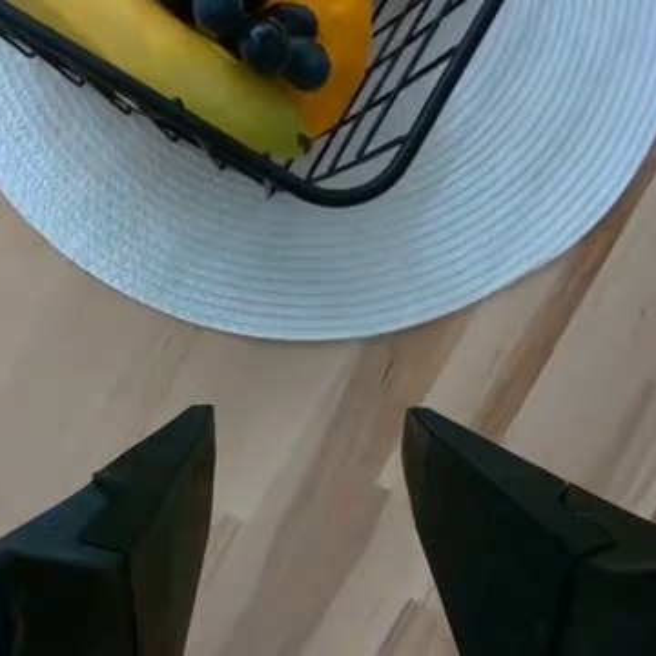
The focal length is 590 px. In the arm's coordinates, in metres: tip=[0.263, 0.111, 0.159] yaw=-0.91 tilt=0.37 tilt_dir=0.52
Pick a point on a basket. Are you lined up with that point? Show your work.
Basket: pixel (430, 33)
Where the gripper would land: (271, 380)
Offset right in the image ~ 0.076 m
Offset up in the image ~ 0.163 m
Image right, in the arm's axes = (cos(yaw), sin(yaw)) = (cos(-0.91), sin(-0.91)) = (0.614, -0.790)
Image up, in the arm's axes = (-sin(yaw), cos(yaw)) = (0.790, 0.614)
Move = offset right * image right + offset up * image up = 0.076 * (0.614, -0.790) + 0.163 * (0.790, 0.614) = (0.175, 0.040) m
New position = tip + move = (0.263, 0.111) + (0.175, 0.040) = (0.438, 0.151) m
Distance to move = sqrt(0.175**2 + 0.040**2) = 0.180 m
Lined up (within 0.02 m)? 0.180 >= 0.02, so no
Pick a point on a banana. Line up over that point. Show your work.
Banana: pixel (130, 33)
Where the gripper would land: (271, 380)
Offset right in the image ~ -0.052 m
Offset up in the image ~ 0.124 m
Image right, in the arm's axes = (cos(yaw), sin(yaw)) = (cos(-0.91), sin(-0.91)) = (0.614, -0.790)
Image up, in the arm's axes = (-sin(yaw), cos(yaw)) = (0.790, 0.614)
Move = offset right * image right + offset up * image up = -0.052 * (0.614, -0.790) + 0.124 * (0.790, 0.614) = (0.066, 0.117) m
New position = tip + move = (0.263, 0.111) + (0.066, 0.117) = (0.329, 0.228) m
Distance to move = sqrt(0.066**2 + 0.117**2) = 0.134 m
Lined up already (within 0.02 m)? 0.134 >= 0.02, so no
